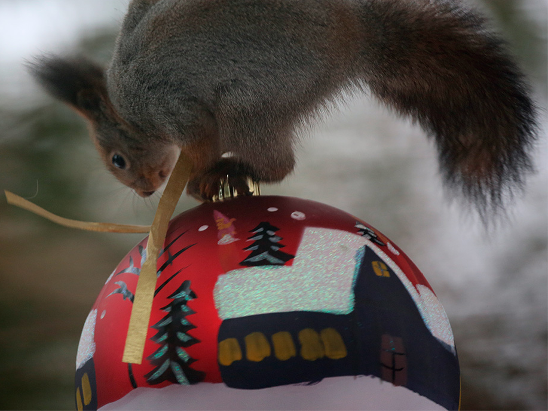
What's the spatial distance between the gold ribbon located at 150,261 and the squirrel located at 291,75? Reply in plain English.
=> The 3D distance between the gold ribbon located at 150,261 and the squirrel located at 291,75 comes to 11.1 centimetres.
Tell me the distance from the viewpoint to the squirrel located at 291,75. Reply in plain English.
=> Judging by eye, the squirrel located at 291,75 is 39.4 centimetres from the camera.
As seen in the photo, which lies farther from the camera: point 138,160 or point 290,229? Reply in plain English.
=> Between point 138,160 and point 290,229, the one lying at greater depth is point 138,160.
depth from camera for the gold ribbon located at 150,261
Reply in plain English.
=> The gold ribbon located at 150,261 has a depth from the camera of 38.6 centimetres.
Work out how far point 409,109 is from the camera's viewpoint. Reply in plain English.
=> The picture puts point 409,109 at a depth of 43.9 centimetres.
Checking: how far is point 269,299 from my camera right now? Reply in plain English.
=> Point 269,299 appears at a camera distance of 35.7 centimetres.
